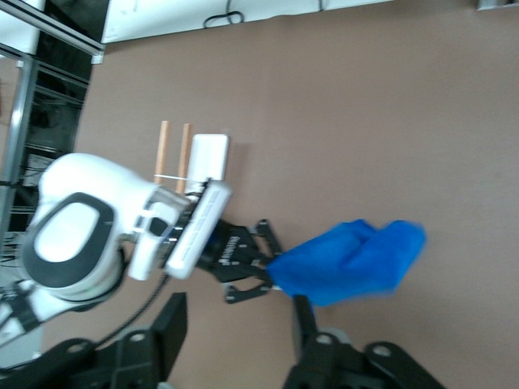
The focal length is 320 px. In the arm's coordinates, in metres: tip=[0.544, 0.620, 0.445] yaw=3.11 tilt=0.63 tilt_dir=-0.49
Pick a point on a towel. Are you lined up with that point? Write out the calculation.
Towel: at (349, 262)
Spot straight below the gripper: (374, 267)
Gap right in the image ≈ -0.029 m
Gap up in the image ≈ 0.006 m
Image right, in the arm's axes = (cos(yaw), sin(yaw)) = (cos(3.11), sin(3.11)) = (-1.000, 0.032)
Image up, in the arm's axes = (-sin(yaw), cos(yaw)) = (-0.032, -1.000)
Move = gap right · image right + gap up · image up = -0.029 · (-1.000, 0.032) + 0.006 · (-0.032, -1.000) = (0.029, -0.007) m
New position = tip + move = (0.544, 0.620) + (0.029, -0.007) = (0.573, 0.613) m
Distance to move = √(0.029² + (-0.007)²) = 0.030 m
Lined up (within 0.02 m)? 0.030 ≥ 0.02, so no
